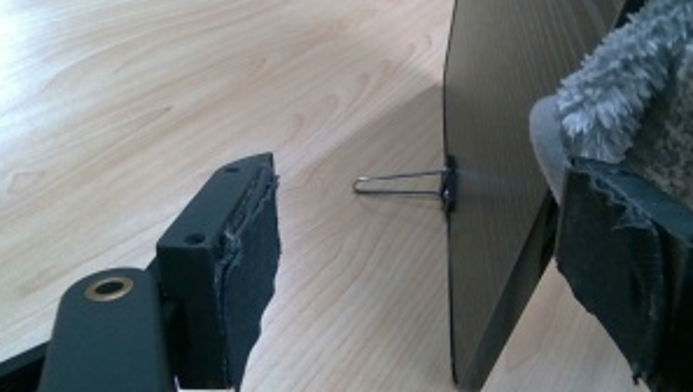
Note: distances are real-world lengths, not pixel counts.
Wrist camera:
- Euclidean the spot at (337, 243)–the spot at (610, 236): 256 millimetres
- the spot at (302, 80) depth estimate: 417 millimetres
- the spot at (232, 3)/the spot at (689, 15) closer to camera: the spot at (689, 15)
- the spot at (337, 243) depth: 331 millimetres
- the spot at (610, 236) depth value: 81 millimetres
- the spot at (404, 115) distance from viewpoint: 431 millimetres
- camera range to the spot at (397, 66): 472 millimetres
